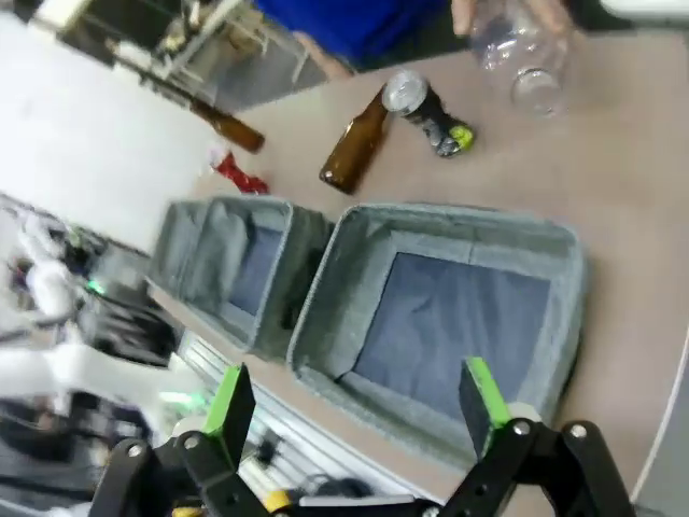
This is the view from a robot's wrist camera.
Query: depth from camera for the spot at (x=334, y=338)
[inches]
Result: 19.3 in
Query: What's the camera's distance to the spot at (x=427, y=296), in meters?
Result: 0.441 m
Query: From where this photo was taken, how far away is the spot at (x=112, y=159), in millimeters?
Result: 1696 mm
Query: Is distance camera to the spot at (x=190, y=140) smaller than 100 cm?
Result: no
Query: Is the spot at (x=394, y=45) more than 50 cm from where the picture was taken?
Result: yes
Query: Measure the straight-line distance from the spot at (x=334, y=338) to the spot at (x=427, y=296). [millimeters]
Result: 132 mm
